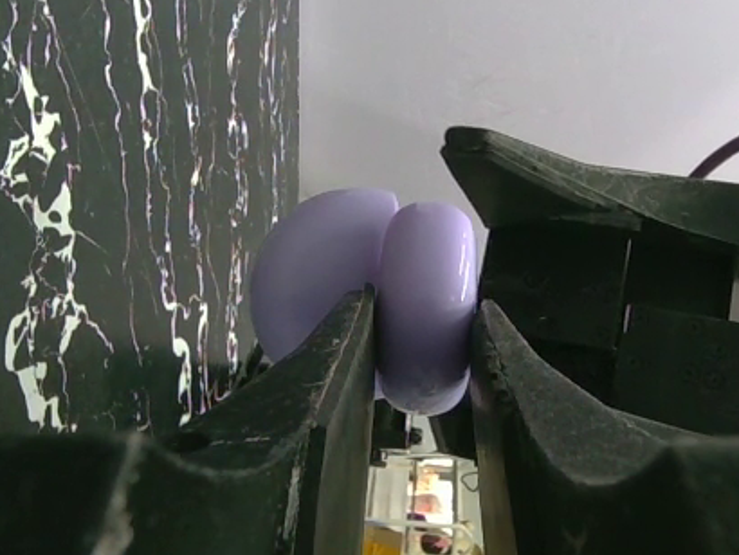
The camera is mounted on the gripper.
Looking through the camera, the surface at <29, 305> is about 273 mm away.
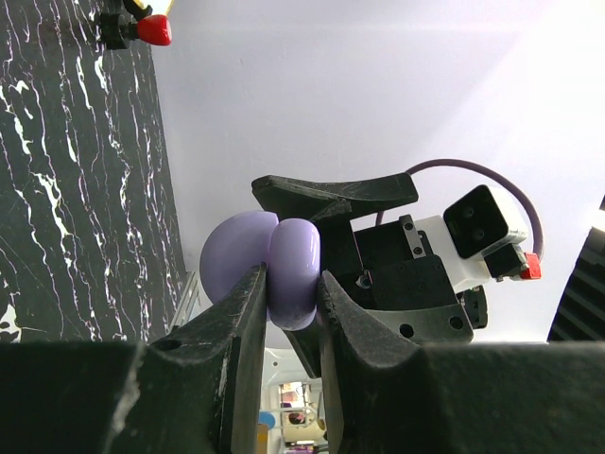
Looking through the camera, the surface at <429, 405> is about 34 mm away.
